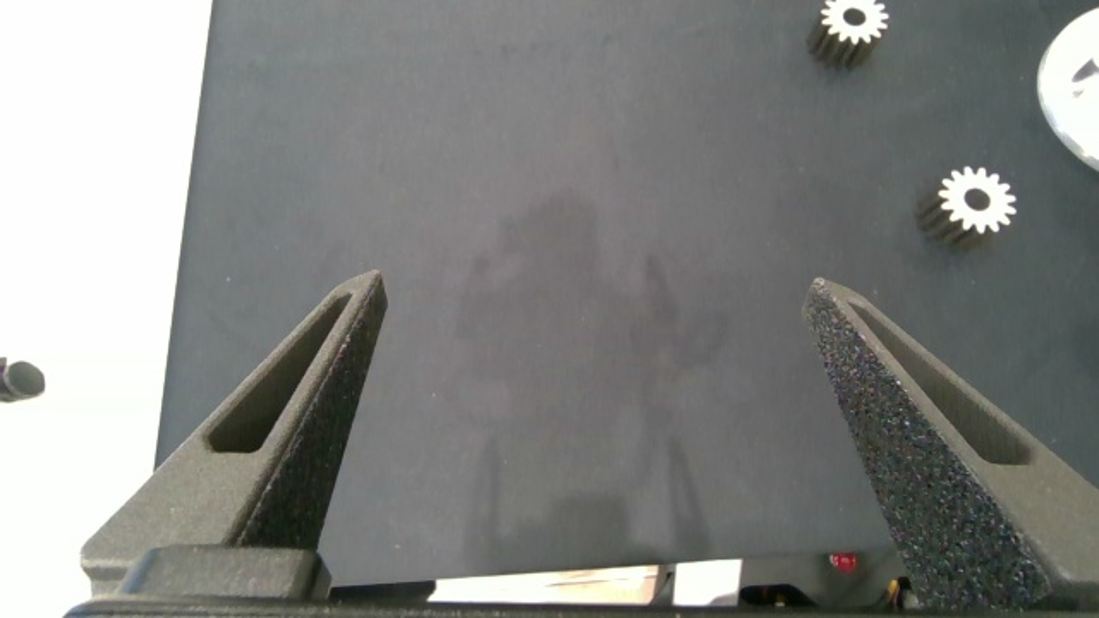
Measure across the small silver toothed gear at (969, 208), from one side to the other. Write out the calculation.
Actual size ≈ 3.9 cm
Edge pixels: (942, 185), (995, 231)
Size in pixels = √((995 − 942)² + (231 − 185)²) = 70 px
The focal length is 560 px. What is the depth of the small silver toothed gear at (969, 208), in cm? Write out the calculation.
Distance from the camera = focal length × actual size / size in pixels = 560 × 3.9 / 70 = 31.2 cm
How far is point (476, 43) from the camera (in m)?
0.405
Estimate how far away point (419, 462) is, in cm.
32.5
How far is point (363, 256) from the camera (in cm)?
36.3
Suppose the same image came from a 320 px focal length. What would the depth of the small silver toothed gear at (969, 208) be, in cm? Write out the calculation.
Distance from the camera = focal length × actual size / size in pixels = 320 × 3.9 / 70 = 17.8 cm
